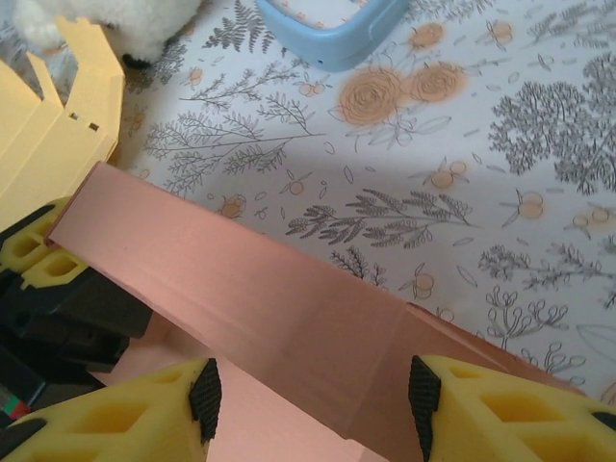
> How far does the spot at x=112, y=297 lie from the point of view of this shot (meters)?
0.161
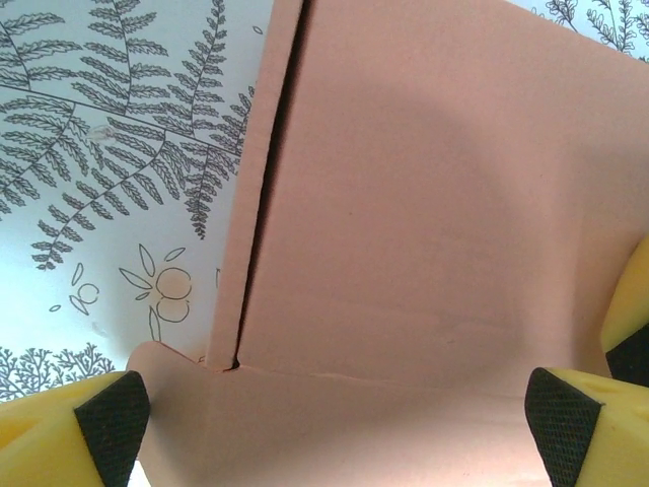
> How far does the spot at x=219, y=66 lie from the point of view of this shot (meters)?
0.122
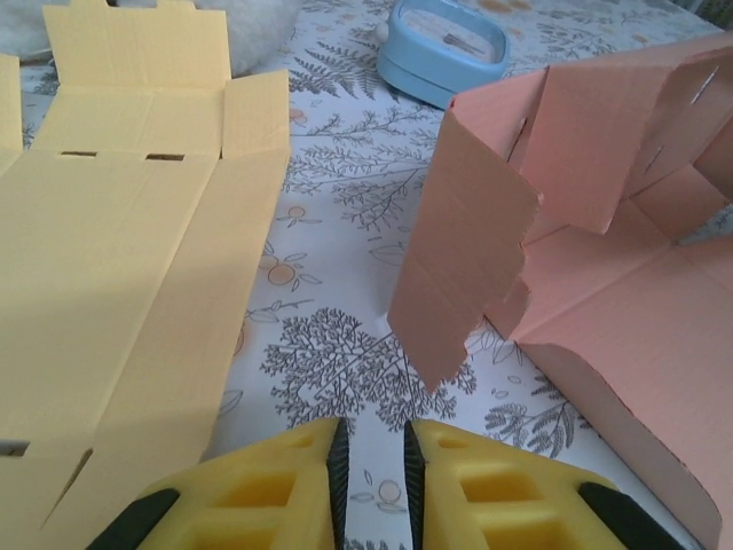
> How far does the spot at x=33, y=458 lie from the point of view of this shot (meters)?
0.129
